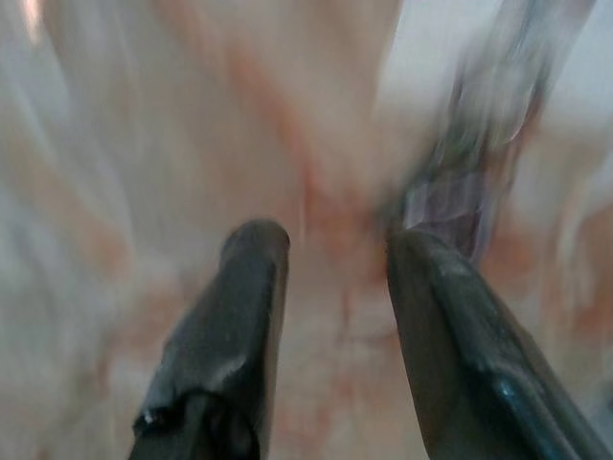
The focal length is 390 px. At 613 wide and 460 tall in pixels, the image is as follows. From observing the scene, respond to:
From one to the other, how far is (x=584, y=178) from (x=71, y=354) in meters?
0.310

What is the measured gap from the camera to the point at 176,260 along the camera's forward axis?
0.665ft

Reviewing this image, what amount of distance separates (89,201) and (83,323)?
0.094 metres

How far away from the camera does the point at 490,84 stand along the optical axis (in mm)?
144

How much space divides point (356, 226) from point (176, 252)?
9.4 centimetres

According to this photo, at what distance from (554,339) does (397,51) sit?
19.6 cm

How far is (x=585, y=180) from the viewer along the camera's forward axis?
6.59 inches

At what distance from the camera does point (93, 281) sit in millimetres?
215

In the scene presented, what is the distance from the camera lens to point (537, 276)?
0.200 metres

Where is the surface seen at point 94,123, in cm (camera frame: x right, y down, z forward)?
(-8.9, -4.3, 16.1)

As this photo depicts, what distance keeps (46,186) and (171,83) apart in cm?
8.5

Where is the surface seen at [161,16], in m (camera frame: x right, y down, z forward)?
(-0.052, -0.075, 0.137)

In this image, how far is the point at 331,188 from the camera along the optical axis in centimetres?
17.3

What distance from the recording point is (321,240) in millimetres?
190

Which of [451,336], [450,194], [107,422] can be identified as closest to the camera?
[451,336]

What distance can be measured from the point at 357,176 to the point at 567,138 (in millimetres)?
87

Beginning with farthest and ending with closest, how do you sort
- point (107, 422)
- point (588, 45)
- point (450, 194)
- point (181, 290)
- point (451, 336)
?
1. point (107, 422)
2. point (181, 290)
3. point (450, 194)
4. point (588, 45)
5. point (451, 336)

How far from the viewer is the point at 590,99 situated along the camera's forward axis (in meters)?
0.146

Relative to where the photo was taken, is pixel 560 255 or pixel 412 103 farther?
pixel 560 255

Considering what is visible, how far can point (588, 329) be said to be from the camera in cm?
22.1

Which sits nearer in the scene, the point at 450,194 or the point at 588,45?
the point at 588,45

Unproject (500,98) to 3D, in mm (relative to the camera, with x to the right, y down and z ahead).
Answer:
(75, -49, 147)
